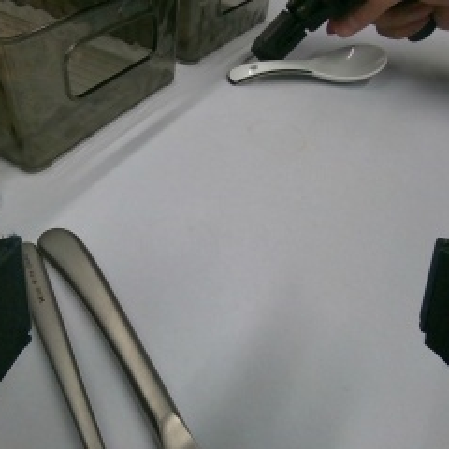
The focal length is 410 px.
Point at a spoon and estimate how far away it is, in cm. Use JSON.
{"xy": [352, 62], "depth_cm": 34.3}
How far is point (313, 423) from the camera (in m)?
0.15
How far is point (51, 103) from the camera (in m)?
0.22
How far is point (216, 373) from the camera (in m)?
0.16
